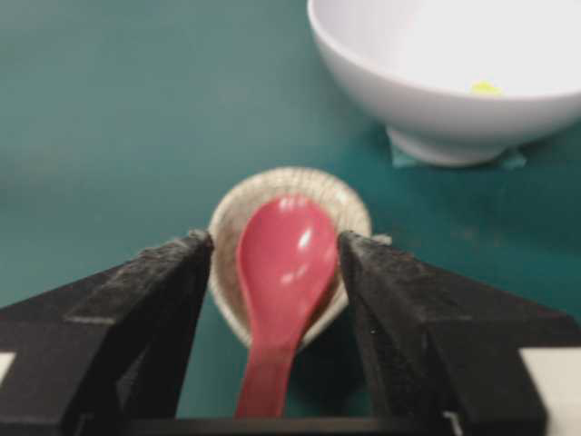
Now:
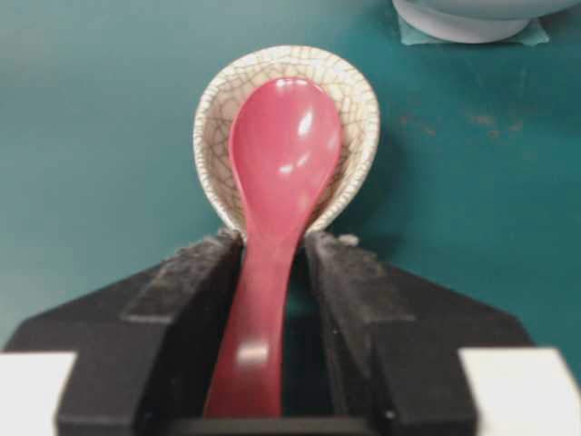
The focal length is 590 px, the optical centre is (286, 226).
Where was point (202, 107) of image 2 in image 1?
[215, 220]
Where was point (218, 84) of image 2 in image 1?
[229, 201]
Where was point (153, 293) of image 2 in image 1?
on the gripper
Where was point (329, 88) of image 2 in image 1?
[327, 205]
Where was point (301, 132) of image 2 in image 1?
[302, 245]
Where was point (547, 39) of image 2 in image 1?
[524, 161]
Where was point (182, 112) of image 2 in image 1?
[195, 224]
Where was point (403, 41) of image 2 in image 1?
[394, 164]
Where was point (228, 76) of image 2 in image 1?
[237, 194]
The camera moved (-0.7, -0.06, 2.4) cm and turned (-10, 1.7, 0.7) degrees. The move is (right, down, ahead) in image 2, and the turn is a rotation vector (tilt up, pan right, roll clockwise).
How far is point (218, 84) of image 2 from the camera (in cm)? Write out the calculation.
Match in image 1: (229, 201)
Lens distortion: small
Without the rotation = (229, 201) rotated by (10, -1.7, -0.7) degrees = (209, 97)
Disparity in y = 97 - 84 = 13 px
Pixels from centre = 97 - 226 = -129 px
Depth = (focal length × move down - pixels from centre × move ahead) / disparity = (590 × (-0.06) - (-129) × 2.4) / 13 = (-35.4 - (-309.6)) / 13 = 274.2 / 13 = 21.1 cm
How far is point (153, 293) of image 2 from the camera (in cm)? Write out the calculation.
Match in image 1: it moves with the camera, so can't triangulate
Depth by eye ≈ 10.3 cm
